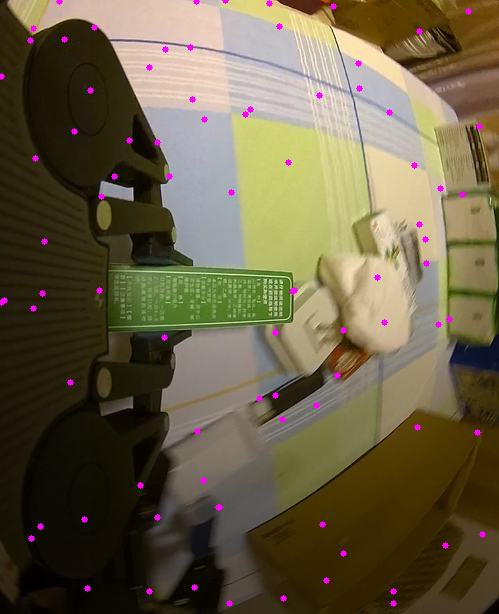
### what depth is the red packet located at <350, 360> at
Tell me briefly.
Around 265 millimeters.

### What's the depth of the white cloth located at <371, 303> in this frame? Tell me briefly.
Estimated at 226 millimeters.

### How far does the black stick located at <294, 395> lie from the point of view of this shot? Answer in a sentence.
It's 247 millimeters away.

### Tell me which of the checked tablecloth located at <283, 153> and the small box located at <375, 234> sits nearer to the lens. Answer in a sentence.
The checked tablecloth is the nearer one.

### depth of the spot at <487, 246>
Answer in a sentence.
I'd estimate 343 millimeters.

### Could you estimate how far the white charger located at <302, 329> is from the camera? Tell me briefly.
Around 217 millimeters.

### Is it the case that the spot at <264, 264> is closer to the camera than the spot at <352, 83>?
Yes.

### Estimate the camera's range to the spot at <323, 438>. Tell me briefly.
288 millimeters.

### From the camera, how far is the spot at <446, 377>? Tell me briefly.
About 462 millimeters.

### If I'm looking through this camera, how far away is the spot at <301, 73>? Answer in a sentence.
It's 234 millimeters away.

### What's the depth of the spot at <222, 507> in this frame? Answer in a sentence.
I'd estimate 224 millimeters.

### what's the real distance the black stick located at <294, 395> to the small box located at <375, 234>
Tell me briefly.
Approximately 177 millimeters.

